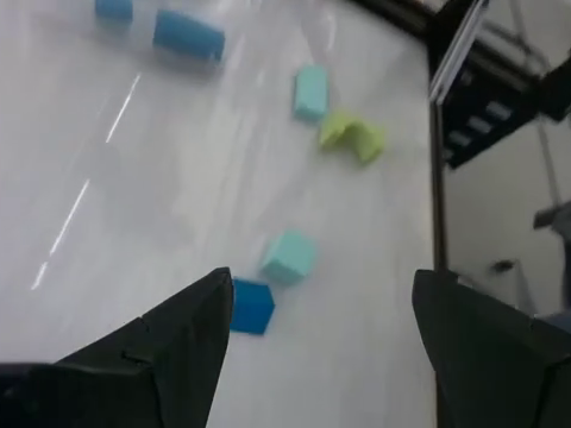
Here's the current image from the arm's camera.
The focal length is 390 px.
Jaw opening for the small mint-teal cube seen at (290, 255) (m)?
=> 0.035 meters
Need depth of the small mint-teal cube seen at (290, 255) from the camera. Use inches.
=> 11.4 inches
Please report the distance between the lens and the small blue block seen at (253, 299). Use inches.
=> 11.0 inches
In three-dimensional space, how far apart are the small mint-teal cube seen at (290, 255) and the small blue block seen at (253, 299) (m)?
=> 0.042 meters
